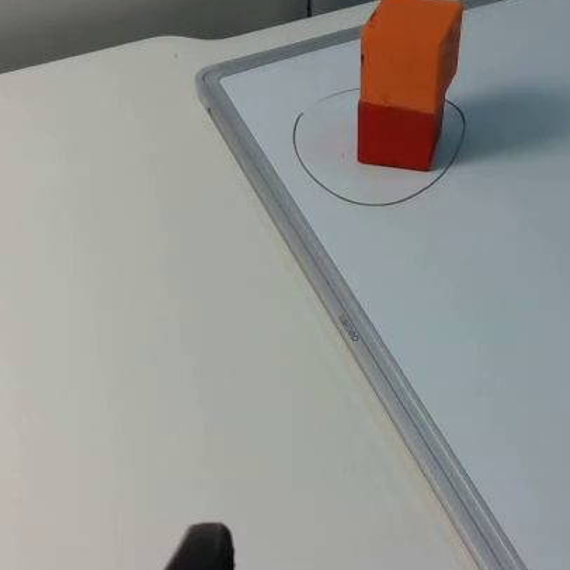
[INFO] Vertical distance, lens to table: 0.38 m
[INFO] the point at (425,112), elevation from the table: 0.06 m
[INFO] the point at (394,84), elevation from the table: 0.07 m
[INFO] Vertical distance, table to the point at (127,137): 0.00 m
